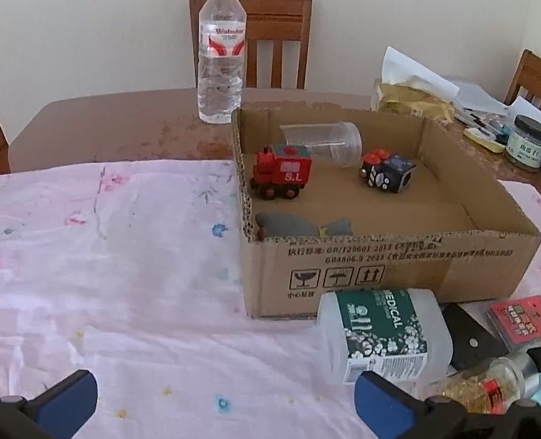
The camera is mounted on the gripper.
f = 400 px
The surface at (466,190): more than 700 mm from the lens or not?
Nope.
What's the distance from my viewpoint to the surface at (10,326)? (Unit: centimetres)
25.1 cm.
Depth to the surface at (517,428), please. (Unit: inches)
2.8 in.
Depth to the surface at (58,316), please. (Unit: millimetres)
266 mm.
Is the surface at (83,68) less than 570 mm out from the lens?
Nope.
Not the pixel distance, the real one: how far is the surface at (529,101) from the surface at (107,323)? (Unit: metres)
1.630 m.
